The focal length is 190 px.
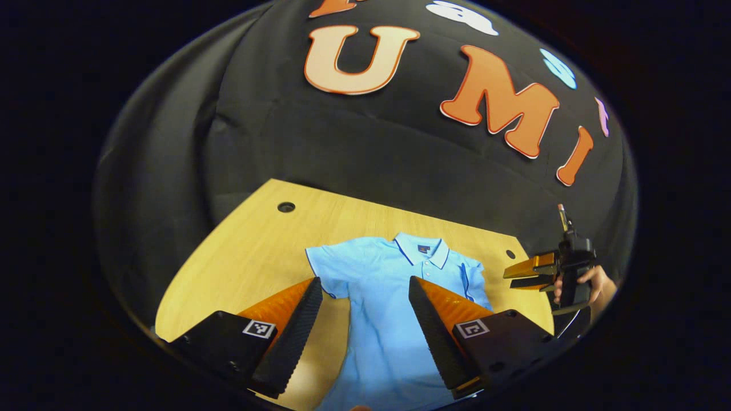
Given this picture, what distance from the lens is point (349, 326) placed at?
0.879 ft

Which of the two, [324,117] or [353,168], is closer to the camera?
[324,117]

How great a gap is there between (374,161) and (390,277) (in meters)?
0.376

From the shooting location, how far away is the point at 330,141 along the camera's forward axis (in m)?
0.508

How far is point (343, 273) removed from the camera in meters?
0.385

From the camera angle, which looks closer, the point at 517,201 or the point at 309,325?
the point at 309,325

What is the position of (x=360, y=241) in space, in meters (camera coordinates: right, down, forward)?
(-0.015, 0.100, 0.492)

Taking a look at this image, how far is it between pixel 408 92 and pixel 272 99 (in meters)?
0.396

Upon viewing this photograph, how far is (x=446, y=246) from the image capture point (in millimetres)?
523

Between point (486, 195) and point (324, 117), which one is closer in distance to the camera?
point (324, 117)

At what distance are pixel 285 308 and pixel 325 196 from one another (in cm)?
58.8

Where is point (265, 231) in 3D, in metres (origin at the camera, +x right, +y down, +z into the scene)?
(-0.270, 0.069, 0.436)

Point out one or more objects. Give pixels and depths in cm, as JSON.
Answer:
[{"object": "light blue shirt", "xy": [388, 285], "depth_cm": 37.2}, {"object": "black cloth wall", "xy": [354, 148], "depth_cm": 52.0}, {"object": "wooden table", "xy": [240, 257], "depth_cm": 34.0}]

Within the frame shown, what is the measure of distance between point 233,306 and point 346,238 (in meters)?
0.354

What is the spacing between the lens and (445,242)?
55.5cm

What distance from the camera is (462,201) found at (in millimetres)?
579

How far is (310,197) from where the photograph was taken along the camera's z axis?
631 mm

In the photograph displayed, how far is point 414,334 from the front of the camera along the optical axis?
0.263 meters
